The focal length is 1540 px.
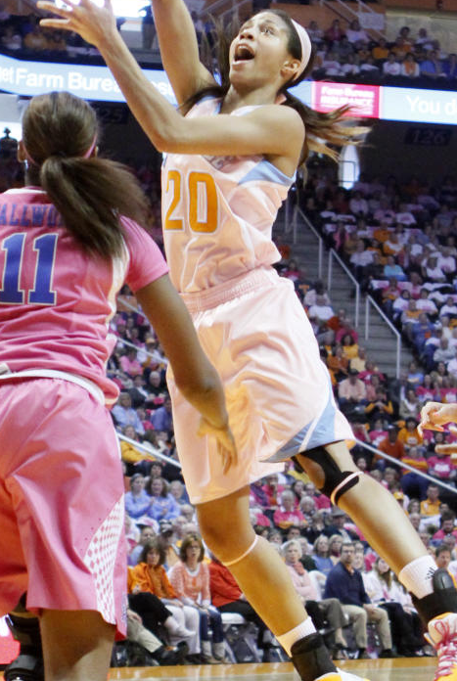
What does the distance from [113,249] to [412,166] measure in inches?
990

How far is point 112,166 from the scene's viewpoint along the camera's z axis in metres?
3.60

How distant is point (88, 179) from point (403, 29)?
22.4 meters

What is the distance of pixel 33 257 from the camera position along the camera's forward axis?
11.2ft

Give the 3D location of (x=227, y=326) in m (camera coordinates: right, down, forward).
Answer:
(0.00, -0.04, 4.49)

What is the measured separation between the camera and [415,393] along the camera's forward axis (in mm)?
20441

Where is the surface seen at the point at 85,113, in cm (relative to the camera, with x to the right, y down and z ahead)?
(-33, -52, 358)

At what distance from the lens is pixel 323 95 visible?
22758 millimetres

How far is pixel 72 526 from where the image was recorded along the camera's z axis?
3228 millimetres

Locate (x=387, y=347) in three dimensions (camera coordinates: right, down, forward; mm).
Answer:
(2313, 107, 22441)

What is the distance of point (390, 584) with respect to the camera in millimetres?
14918

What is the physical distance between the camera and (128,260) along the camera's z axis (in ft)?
11.3

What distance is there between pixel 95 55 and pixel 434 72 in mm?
5396

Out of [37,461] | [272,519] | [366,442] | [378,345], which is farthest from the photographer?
[378,345]

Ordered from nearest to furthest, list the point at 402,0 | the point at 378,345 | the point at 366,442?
the point at 366,442, the point at 378,345, the point at 402,0

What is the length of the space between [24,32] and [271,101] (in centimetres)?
1832

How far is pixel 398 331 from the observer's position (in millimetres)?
22557

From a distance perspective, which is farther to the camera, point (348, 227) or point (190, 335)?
point (348, 227)

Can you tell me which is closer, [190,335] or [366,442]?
[190,335]

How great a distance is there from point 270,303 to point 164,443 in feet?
38.4

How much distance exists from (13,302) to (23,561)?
0.56m

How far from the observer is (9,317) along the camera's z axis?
3419 millimetres

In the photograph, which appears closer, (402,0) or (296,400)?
(296,400)
